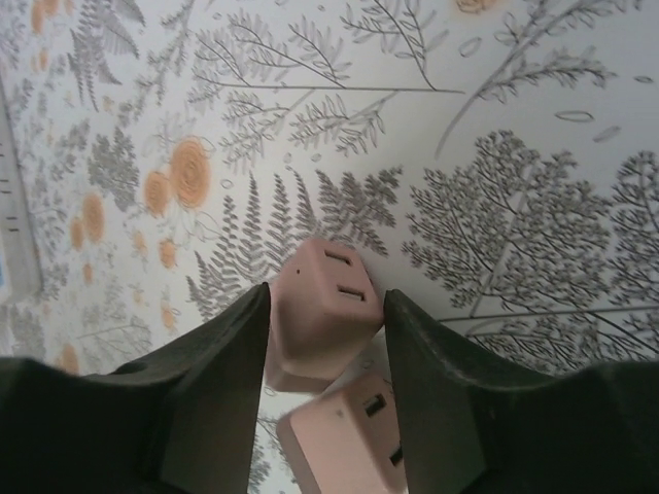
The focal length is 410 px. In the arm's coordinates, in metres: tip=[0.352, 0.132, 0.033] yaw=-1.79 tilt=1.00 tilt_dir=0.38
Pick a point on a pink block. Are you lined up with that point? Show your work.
Pink block: pixel (313, 310)
Where the gripper would land, going straight down: (326, 297)
Error right in the image ≈ 0.008 m (measured in the arm's xy plane; from this camera angle, the point appears left of the landing spot)
Error up in the image ≈ 0.000 m
Image right, in the arm's axes = (cos(yaw), sin(yaw)) = (cos(-1.79), sin(-1.79)) = (-0.217, -0.976)
Image up, in the arm's axes = (-sin(yaw), cos(yaw)) = (0.976, -0.217)
Move = error right * image right + error up * image up = 0.008 * (-0.217, -0.976) + 0.000 * (0.976, -0.217) = (-0.002, -0.008) m
New position = tip + move = (0.352, 0.132) + (-0.002, -0.008) = (0.350, 0.124) m
Distance to move = sqrt((-0.002)^2 + (-0.008)^2) = 0.008 m
Lined up (within 0.02 m)? 0.008 < 0.02, so yes
